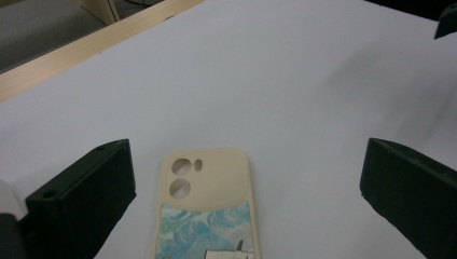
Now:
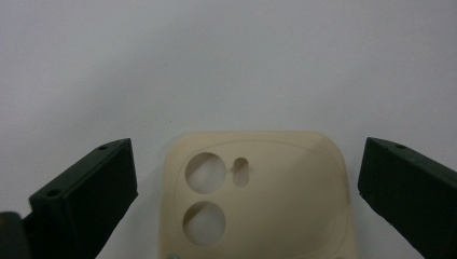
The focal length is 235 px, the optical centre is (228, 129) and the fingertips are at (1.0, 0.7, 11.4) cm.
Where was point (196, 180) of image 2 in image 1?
[178, 173]
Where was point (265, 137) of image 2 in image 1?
[211, 149]
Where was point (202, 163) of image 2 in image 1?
[181, 166]
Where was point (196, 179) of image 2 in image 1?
[178, 172]
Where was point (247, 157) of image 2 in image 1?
[202, 158]
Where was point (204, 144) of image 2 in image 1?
[181, 154]
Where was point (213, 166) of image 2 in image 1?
[186, 166]
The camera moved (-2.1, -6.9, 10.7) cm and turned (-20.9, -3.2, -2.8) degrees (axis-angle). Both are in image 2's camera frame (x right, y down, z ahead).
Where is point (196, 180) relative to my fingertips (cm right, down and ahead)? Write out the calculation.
Same point in image 1: (178, 173)
Lens distortion: small
Corrected for the turn = (178, 173) rotated by (20.9, 3.2, 2.8) degrees = (192, 84)
Shift in y = 84 − 180 = -96 px
Pixels from centre = 84 − 129 = -45 px
Depth = (focal length × move down − pixels from centre × move ahead) / shift = (235 × (-6.9) − (-45) × 10.7) / (-96) = (-1621.5 − (-481.5)) / (-96) = -1140 / (-96) = 11.9 cm
Right of the camera = (x − centre x) × depth / focal length = (196 − 228) × 11.9 / 235 = -1.6 cm
Down from the camera = (y − centre y) × depth / focal length = (180 − 129) × 11.9 / 235 = 2.6 cm
Offset = (right, down, depth) − fingertips = (-1.6, 2.6, 11.9) − (1.0, 0.7, 11.4) = (-2.6, 1.9, 0.5) cm
Between the fingers? no
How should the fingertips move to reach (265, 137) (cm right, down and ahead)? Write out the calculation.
Same point in image 1: (211, 149)
Lens distortion: small
Corrected for the turn = (211, 149) rotated by (20.9, 3.2, 2.8) degrees = (225, 61)
Shift in y = 61 − 137 = -76 px
Pixels from centre = 61 − 129 = -68 px
Depth = (focal length × move down − pixels from centre × move ahead) / shift = (235 × (-6.9) − (-68) × 10.7) / (-76) = (-1621.5 − (-727.6)) / (-76) = -893.9 / (-76) = 11.8 cm
Right of the camera = (x − centre x) × depth / focal length = (265 − 228) × 11.8 / 235 = 1.9 cm
Down from the camera = (y − centre y) × depth / focal length = (137 − 129) × 11.8 / 235 = 0.4 cm
Offset = (right, down, depth) − fingertips = (1.9, 0.4, 11.8) − (1.0, 0.7, 11.4) = (0.9, -0.3, 0.4) cm
Between the fingers? yes
